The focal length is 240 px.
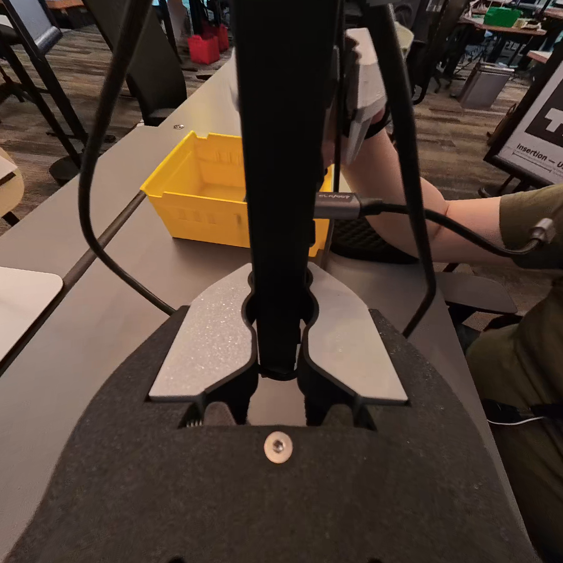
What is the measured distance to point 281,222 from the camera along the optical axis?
0.246 feet

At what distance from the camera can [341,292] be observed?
104 mm

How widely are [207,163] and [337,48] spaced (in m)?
0.44

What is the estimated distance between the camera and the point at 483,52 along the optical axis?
371.6 centimetres

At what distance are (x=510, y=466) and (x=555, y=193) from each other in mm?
359

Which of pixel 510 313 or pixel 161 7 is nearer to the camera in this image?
pixel 510 313

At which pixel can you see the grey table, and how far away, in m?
(132, 253), 0.401 m

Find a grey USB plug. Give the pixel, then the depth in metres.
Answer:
[336, 206], 0.102 metres

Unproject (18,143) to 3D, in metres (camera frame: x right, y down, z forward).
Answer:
(-2.156, -1.130, 1.939)

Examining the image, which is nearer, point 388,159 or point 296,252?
point 296,252

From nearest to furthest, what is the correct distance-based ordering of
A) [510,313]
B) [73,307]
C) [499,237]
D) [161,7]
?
1. [499,237]
2. [73,307]
3. [510,313]
4. [161,7]

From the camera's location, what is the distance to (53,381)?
0.906 feet

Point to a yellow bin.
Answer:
(198, 195)

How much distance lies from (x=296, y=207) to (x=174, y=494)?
0.235ft

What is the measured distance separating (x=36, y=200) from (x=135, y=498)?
224.5 cm

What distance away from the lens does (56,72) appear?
3.04 metres

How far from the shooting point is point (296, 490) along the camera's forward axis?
1.71 inches

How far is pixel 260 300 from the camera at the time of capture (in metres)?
0.10

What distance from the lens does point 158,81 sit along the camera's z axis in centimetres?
111.0

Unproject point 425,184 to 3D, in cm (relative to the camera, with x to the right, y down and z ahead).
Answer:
(19.9, -13.4, 32.6)

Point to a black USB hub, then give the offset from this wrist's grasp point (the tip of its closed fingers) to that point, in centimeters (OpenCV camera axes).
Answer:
(280, 182), offset (0.1, -1.9, -7.8)
